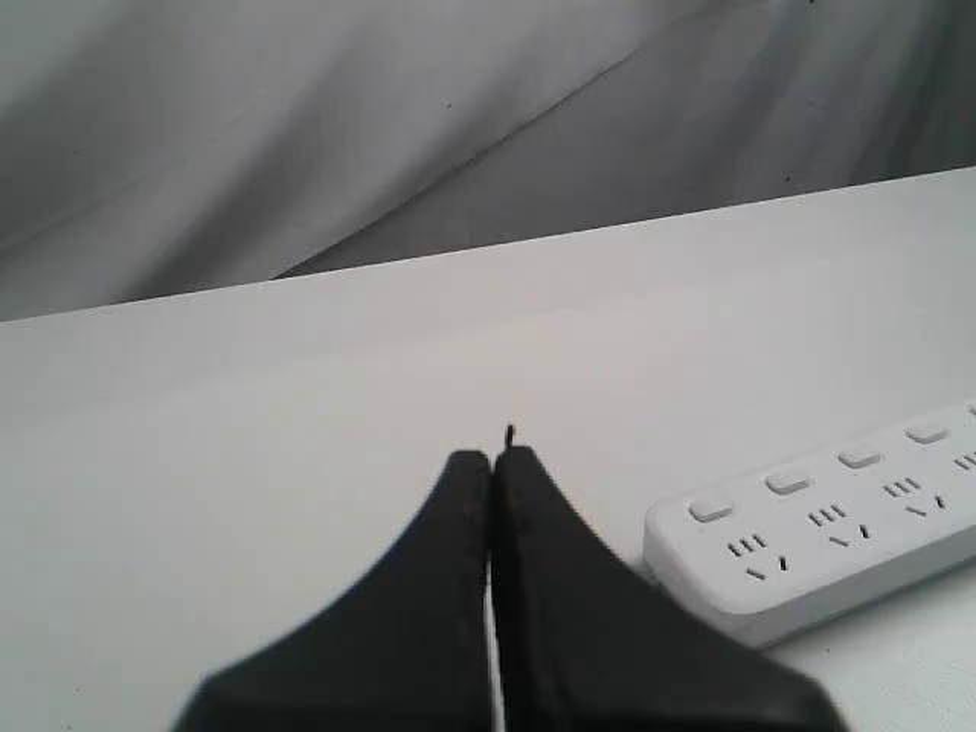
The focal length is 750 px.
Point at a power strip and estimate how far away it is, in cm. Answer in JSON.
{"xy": [822, 534], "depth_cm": 32.6}
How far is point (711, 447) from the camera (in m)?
0.426
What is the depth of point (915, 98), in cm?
114.9
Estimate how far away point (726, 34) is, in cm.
101.2
